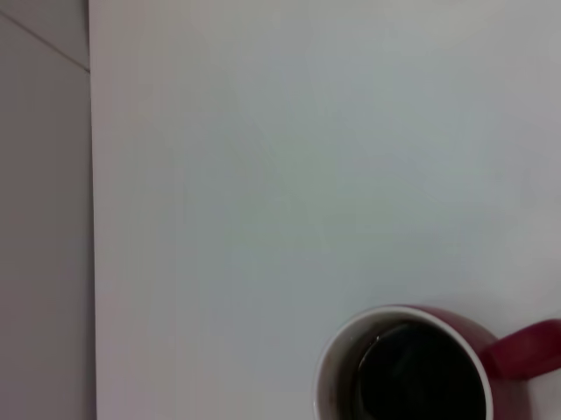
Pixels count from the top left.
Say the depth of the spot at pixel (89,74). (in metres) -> about 0.552 m
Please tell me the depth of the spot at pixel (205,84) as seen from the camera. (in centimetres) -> about 46.3 cm
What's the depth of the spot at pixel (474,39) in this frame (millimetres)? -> about 351 mm
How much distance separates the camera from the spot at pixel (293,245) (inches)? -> about 14.6 in
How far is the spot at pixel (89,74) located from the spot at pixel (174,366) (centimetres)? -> about 32.3 cm
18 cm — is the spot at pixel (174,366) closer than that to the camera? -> nope
